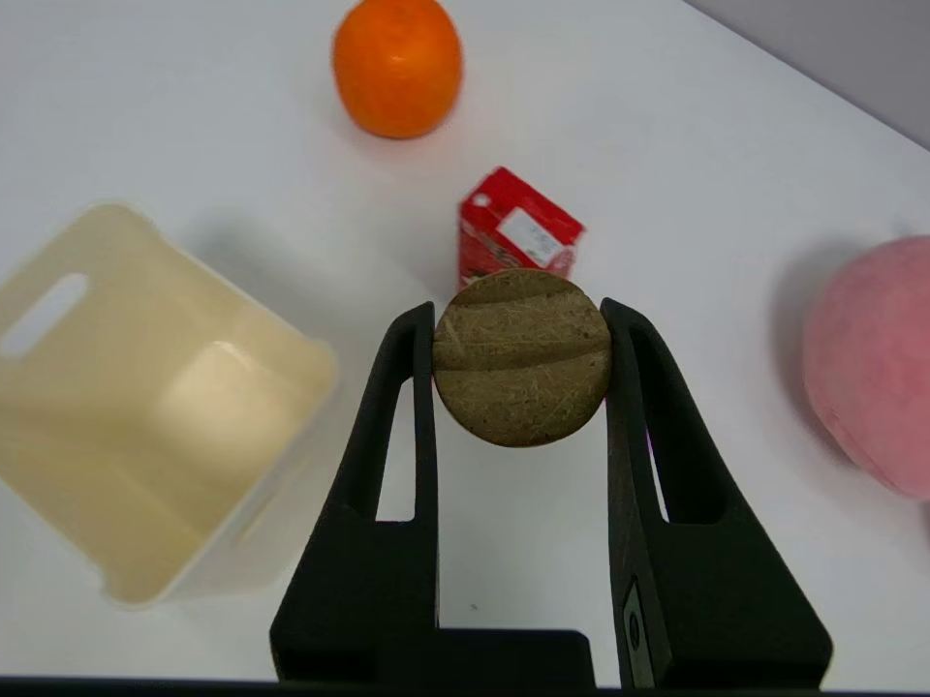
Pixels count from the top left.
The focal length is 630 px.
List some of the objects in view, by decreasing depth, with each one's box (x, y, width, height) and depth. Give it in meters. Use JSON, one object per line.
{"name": "orange fruit", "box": [332, 0, 130, 138], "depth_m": 0.325}
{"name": "red box", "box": [458, 167, 126, 123], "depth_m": 0.262}

